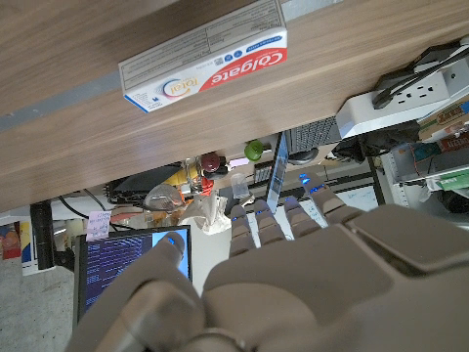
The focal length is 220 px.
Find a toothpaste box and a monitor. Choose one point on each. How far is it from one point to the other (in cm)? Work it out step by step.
Toothpaste box: at (236, 45), depth ~ 16.6 cm
Monitor: at (107, 254), depth ~ 66.7 cm
Offset in the image plane ~ 47.5 cm
Depth offset = 66.7 - 16.6 = 50.1 cm
Straight-line distance = sqrt(offset in the image plane**2 + depth offset**2) = sqrt(47.5**2 + 50.1**2) = 69.0 cm
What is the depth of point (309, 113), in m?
0.387
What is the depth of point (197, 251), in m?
2.193
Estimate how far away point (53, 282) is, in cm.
112.3
